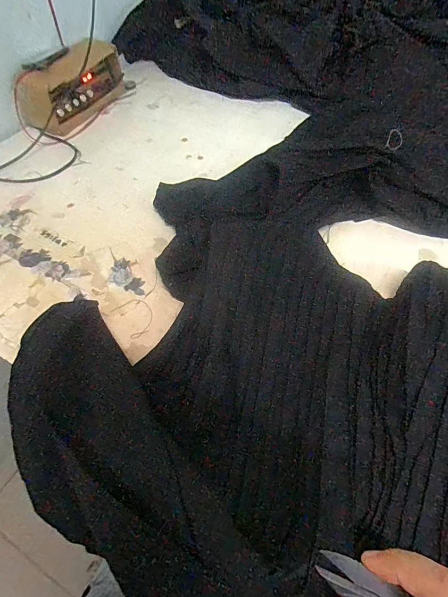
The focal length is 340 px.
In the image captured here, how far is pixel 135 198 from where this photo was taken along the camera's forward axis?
49.5 cm

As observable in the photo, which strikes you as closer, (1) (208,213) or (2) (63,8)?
(1) (208,213)

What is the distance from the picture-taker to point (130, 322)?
1.249ft

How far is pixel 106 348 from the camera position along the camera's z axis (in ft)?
1.03

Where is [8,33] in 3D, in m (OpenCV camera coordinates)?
(-0.333, -0.409, 0.532)

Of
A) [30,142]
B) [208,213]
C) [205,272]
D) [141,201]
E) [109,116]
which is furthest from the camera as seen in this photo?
[109,116]

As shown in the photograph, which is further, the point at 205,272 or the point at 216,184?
the point at 216,184

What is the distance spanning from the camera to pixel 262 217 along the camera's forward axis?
41.2 cm

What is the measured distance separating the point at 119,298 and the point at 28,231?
17.8 cm

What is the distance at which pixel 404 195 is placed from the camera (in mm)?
450

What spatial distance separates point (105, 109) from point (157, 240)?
0.34 m

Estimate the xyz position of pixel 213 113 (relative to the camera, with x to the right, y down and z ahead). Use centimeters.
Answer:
(-1.9, -33.0, 61.5)

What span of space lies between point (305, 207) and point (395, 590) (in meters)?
0.35

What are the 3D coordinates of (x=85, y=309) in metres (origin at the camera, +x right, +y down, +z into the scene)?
(-0.133, 0.011, 0.331)

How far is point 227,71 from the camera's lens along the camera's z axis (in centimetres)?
68.4

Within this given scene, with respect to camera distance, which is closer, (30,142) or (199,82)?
(30,142)

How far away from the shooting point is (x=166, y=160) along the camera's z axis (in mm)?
543

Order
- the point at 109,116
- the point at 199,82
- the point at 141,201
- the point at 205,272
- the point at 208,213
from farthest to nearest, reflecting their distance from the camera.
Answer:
the point at 199,82 > the point at 109,116 > the point at 141,201 > the point at 208,213 > the point at 205,272

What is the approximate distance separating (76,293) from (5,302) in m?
0.08

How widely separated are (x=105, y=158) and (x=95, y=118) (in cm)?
12.7

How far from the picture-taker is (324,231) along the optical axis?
44.6 cm

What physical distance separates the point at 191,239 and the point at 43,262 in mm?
192

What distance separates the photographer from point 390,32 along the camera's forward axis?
0.56 meters
